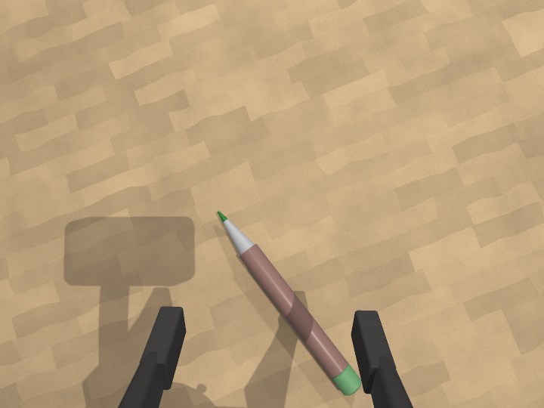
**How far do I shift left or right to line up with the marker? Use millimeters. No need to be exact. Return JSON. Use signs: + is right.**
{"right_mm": 14}

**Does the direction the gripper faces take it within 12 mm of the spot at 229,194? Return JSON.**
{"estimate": false}

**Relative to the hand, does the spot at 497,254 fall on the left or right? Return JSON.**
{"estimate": "right"}

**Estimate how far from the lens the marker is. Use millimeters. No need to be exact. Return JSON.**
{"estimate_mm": 203}

